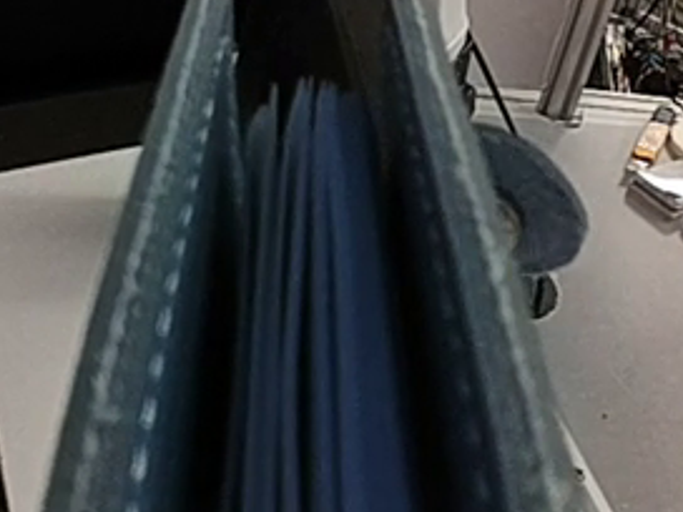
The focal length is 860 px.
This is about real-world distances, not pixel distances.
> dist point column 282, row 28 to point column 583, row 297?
roughly 54 centimeters
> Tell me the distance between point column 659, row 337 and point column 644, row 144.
That's roughly 30 centimeters.
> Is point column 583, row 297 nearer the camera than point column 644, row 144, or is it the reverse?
I'd say point column 583, row 297.
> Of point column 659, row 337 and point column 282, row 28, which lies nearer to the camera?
Point column 282, row 28 is closest.
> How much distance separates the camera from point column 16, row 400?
46 centimeters.
